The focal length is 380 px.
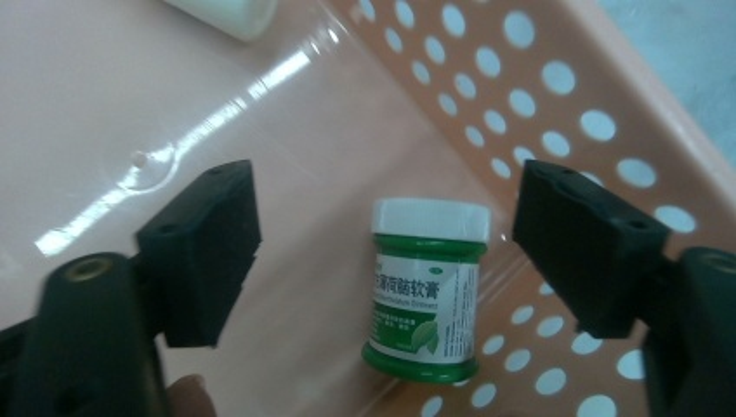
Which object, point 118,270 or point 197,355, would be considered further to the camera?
point 197,355

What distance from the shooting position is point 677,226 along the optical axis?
93mm

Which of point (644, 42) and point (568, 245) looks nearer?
point (568, 245)

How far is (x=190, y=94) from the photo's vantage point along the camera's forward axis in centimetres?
14.4

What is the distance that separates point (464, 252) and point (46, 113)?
6.17 inches

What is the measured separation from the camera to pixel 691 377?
55 mm

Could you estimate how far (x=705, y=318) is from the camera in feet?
0.181

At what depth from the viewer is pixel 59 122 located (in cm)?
13.8

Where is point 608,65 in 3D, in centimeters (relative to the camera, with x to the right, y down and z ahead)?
(5.1, -3.0, 7.9)

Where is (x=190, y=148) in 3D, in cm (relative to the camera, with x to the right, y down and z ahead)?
(-6.8, -2.3, 14.3)

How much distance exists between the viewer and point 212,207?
0.077m

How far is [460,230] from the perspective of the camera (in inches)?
4.46

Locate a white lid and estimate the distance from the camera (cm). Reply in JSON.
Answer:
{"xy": [431, 219], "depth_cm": 11.2}

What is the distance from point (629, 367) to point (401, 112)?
0.368 feet

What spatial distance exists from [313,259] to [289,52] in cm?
8.3

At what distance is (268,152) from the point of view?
0.481ft

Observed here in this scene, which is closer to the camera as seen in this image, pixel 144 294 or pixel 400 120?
pixel 144 294

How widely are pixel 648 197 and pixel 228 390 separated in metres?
0.147
